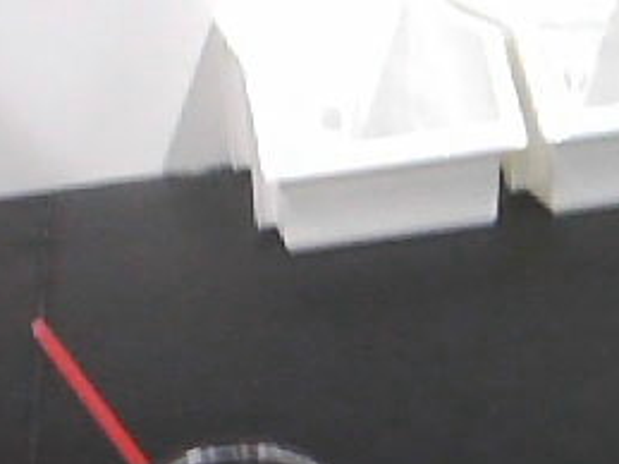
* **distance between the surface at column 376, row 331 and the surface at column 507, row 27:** 232 mm
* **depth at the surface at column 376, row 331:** 617 mm
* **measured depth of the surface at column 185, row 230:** 777 mm
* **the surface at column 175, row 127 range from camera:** 908 mm
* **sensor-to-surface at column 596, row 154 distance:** 740 mm
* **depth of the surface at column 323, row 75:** 882 mm
